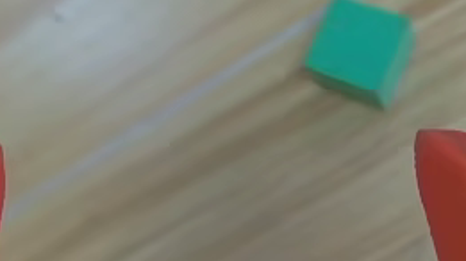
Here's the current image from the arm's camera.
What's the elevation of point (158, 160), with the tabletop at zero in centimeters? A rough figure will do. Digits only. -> 0
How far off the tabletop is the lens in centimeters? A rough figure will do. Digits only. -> 38
